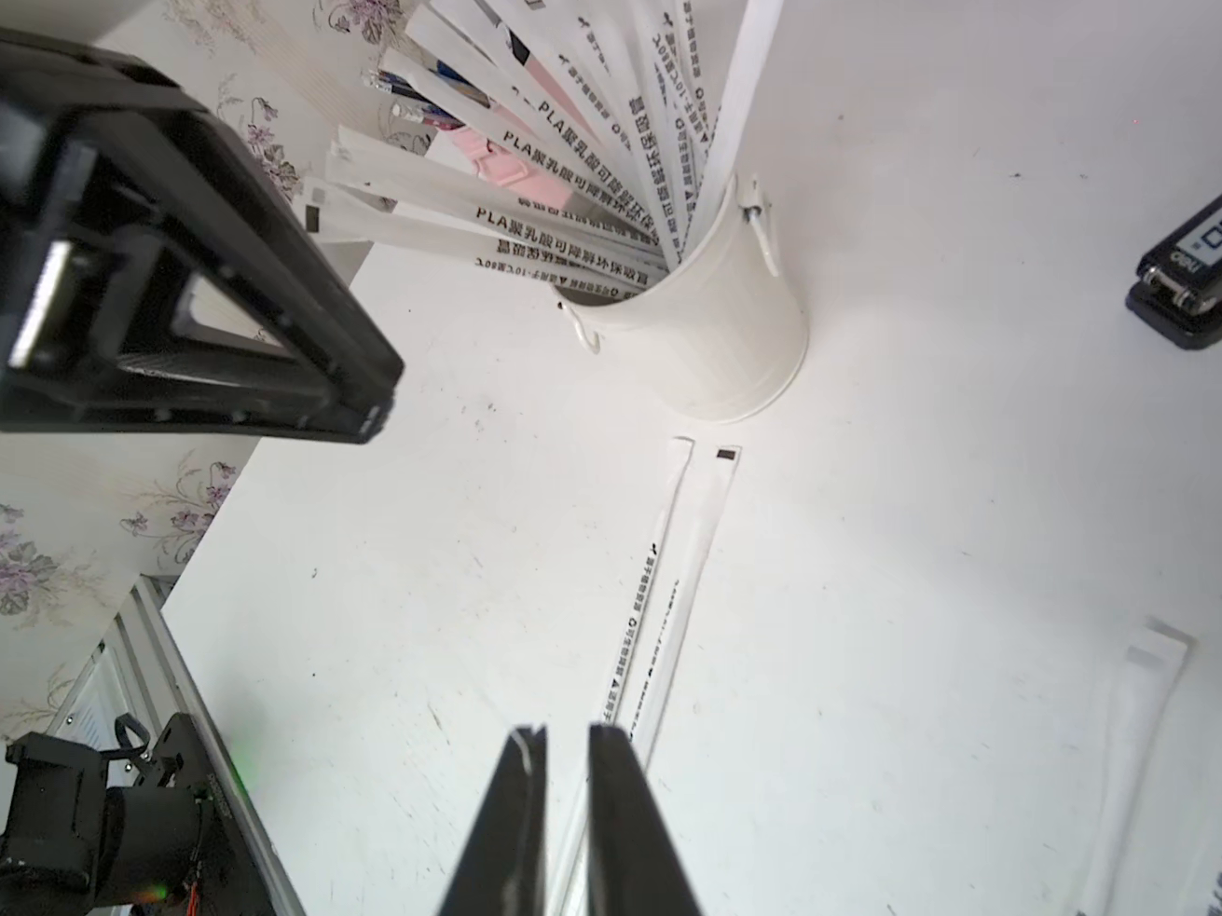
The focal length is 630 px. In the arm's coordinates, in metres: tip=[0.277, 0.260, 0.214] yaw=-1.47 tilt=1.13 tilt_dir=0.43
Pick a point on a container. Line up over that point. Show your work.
Container: at (710, 334)
Going straight down, the gripper lands at: (862, 802)
Offset right in the picture ≈ -0.009 m
Offset up in the picture ≈ 0.168 m
Picture right, in the arm's axes = (cos(yaw), sin(yaw)) = (cos(-1.47), sin(-1.47)) = (0.101, -0.995)
Picture up, in the arm's axes = (-sin(yaw), cos(yaw)) = (0.995, 0.101)
Move = offset right × picture right + offset up × picture up = -0.009 × (0.101, -0.995) + 0.168 × (0.995, 0.101) = (0.166, 0.026) m
New position = tip + move = (0.277, 0.260) + (0.166, 0.026) = (0.443, 0.286) m
Distance to move = √(0.166² + 0.026²) = 0.168 m
Lined up to begin with (within 0.02 m)? 0.168 ≥ 0.02, so no
